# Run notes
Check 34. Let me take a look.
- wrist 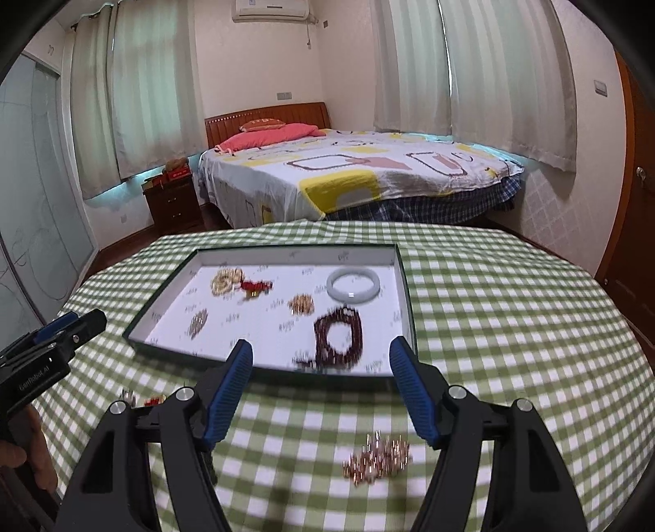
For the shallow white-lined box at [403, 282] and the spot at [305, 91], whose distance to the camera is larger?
The spot at [305, 91].
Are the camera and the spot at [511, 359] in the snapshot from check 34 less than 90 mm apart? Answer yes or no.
No.
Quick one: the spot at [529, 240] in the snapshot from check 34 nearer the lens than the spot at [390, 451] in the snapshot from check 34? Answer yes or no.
No.
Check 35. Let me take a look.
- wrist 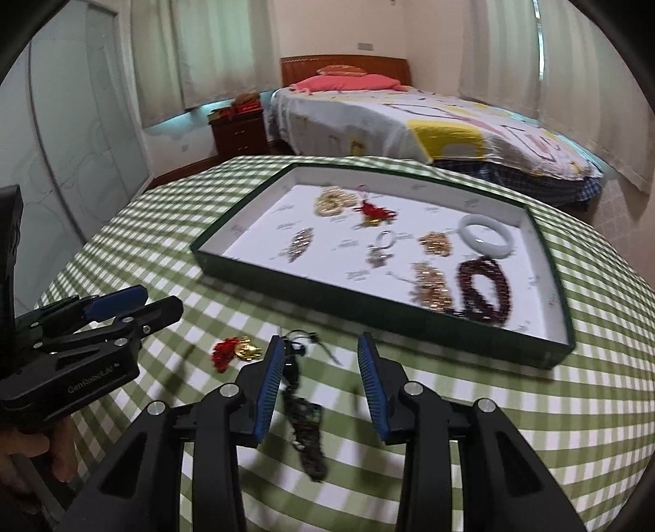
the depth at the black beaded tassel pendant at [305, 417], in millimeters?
Around 126 mm.
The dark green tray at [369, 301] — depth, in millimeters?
Around 153 mm.
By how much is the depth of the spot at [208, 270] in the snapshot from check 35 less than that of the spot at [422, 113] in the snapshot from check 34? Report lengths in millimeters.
1174 mm.
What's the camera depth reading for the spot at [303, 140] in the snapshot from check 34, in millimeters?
Around 1675 mm.
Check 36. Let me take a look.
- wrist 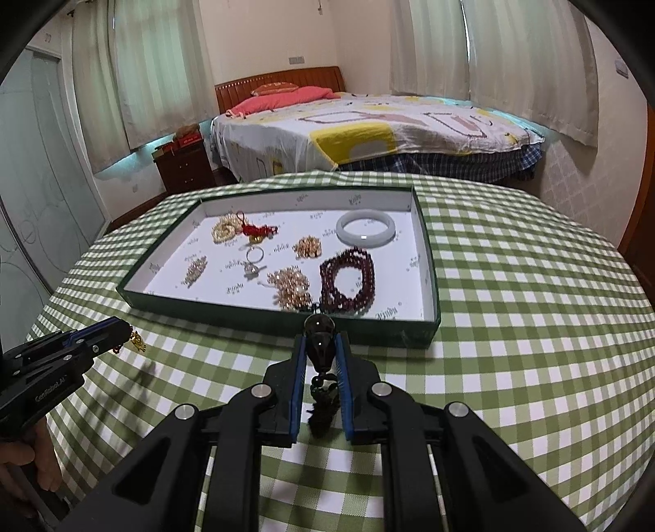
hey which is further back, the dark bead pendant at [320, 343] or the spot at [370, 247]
The spot at [370, 247].
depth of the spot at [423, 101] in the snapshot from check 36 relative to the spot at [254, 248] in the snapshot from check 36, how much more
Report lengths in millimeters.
Around 908 mm.
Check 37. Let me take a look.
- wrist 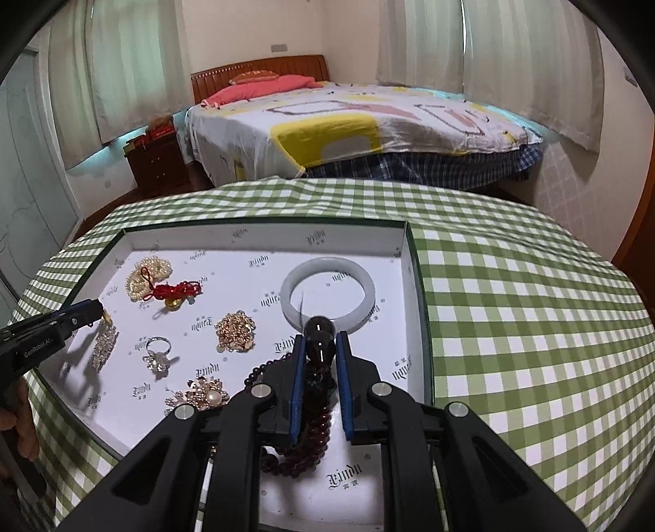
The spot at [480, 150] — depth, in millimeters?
Around 600 mm.
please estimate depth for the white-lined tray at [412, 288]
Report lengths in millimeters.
Around 158 mm.
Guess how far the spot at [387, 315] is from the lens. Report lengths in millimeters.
Around 170 mm.
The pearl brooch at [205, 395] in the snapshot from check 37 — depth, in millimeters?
Around 132 mm.
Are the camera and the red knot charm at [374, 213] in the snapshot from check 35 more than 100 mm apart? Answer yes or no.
Yes.
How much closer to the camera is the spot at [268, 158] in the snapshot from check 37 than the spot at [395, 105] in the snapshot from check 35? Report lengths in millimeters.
206 mm.
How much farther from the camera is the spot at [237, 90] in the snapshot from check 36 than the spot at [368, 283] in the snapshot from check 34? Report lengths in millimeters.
1437 mm.
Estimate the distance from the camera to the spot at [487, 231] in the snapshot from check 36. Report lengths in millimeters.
Around 263 mm.
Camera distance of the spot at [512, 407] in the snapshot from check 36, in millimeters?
Around 120 mm.
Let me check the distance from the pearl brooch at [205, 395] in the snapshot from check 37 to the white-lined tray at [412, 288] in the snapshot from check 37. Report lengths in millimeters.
Around 149 mm.
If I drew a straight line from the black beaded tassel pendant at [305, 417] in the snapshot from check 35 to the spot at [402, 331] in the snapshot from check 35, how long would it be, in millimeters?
Around 86 mm.
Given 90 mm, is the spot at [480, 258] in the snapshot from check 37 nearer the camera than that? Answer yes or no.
No.
